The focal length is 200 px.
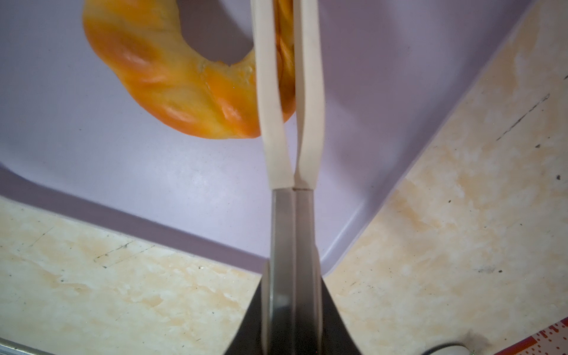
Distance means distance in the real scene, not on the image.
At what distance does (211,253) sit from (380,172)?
0.495 ft

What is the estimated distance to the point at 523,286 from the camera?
24.4 centimetres

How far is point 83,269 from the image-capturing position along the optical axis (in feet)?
0.57

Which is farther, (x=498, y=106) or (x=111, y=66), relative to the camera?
(x=498, y=106)

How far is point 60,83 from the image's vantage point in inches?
4.48

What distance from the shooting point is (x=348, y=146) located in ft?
0.47

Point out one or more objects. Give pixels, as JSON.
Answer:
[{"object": "ring doughnut", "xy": [172, 83]}]

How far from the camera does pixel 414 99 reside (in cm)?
13.4

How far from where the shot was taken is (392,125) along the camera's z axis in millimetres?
141

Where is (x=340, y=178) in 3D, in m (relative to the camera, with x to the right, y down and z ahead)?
(0.041, 0.004, 0.155)

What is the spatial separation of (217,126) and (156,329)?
242 millimetres

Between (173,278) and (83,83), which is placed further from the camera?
(173,278)

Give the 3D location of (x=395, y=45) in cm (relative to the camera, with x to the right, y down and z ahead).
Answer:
(6.4, -7.2, 11.9)

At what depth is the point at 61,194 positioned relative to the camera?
0.14 metres

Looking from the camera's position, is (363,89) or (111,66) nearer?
(111,66)

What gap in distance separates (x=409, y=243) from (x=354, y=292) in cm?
7.8

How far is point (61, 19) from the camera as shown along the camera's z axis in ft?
0.34

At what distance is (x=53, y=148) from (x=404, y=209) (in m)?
0.27
